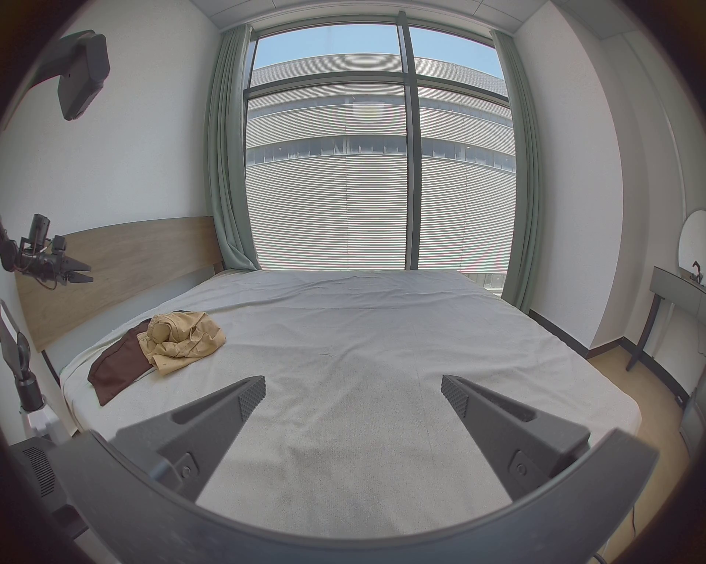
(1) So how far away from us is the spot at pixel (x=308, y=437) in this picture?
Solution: 28.7 cm.
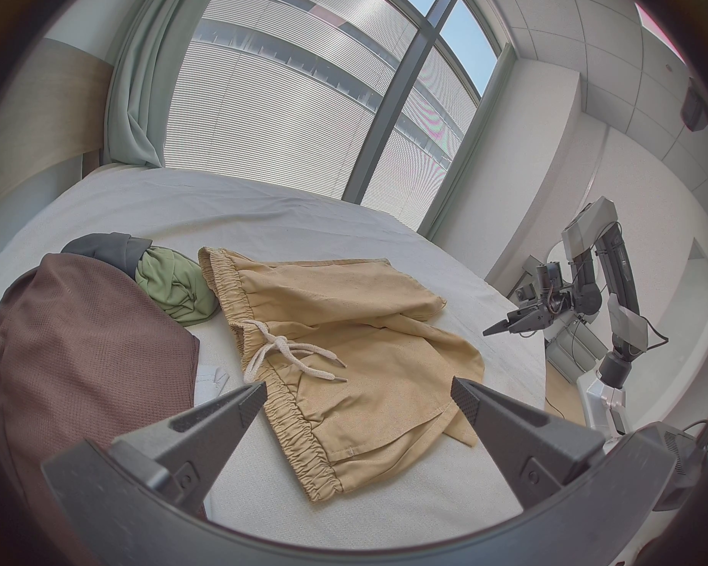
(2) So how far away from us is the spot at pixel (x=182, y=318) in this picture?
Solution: 18.5 cm.
